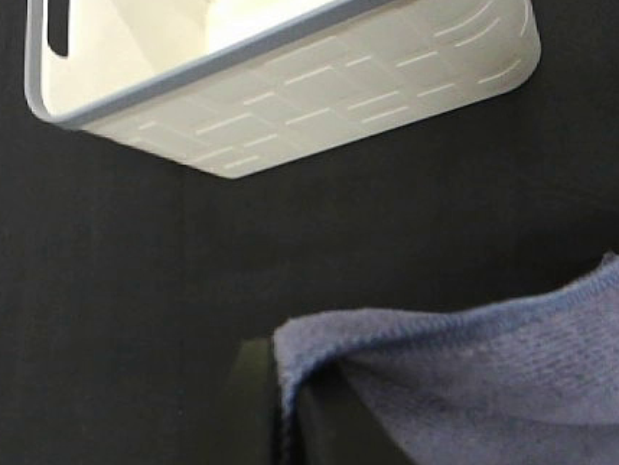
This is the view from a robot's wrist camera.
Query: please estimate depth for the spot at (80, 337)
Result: 72.2 centimetres
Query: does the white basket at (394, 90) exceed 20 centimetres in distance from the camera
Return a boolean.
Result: true
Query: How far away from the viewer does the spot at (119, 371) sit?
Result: 68.7 centimetres
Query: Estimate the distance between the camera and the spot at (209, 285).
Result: 65.3 centimetres
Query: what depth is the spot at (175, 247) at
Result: 68.3 centimetres
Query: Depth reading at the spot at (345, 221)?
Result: 59.6 centimetres
